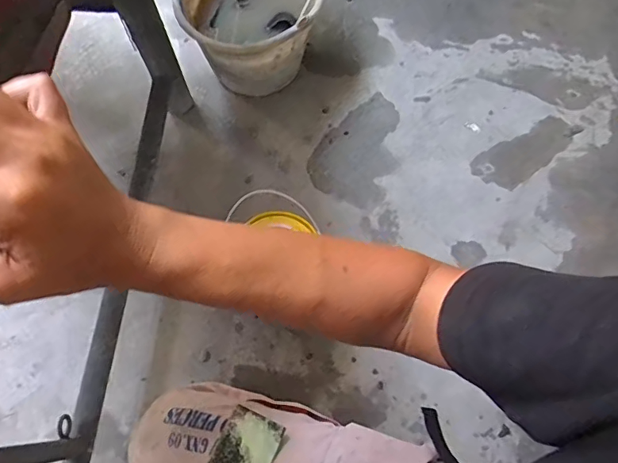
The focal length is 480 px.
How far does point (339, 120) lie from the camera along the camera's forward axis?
107.5cm

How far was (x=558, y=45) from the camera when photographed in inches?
45.90

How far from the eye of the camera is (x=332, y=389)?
0.875 metres

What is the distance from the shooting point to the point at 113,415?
85.7 centimetres

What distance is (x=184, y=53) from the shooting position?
1.109 m

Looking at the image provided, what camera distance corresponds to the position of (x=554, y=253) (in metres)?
0.974

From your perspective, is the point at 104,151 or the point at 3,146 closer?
the point at 3,146

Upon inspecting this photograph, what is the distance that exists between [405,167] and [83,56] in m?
0.786

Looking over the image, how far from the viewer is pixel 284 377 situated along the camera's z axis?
881 millimetres

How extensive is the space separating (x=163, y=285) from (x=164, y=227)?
3.8 centimetres

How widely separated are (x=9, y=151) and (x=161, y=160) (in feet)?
2.785

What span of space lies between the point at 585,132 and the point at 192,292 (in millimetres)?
1044

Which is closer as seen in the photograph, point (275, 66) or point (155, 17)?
point (155, 17)

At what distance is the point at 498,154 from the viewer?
104.6 centimetres

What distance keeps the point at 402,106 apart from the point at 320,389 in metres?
0.636

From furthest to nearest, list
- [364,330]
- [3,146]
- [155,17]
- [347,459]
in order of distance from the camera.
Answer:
[155,17] → [347,459] → [364,330] → [3,146]

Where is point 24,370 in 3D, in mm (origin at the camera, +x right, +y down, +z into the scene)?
(-525, 256, 874)

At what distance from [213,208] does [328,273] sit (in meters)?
0.699

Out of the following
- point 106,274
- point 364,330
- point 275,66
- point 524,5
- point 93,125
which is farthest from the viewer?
point 524,5

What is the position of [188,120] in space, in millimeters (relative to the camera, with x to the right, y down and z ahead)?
(-272, -251, 1069)

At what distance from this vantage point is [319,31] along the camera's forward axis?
1112 millimetres

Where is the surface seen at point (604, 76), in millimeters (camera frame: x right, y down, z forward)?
(673, -355, 1116)

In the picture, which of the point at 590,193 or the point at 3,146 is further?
the point at 590,193
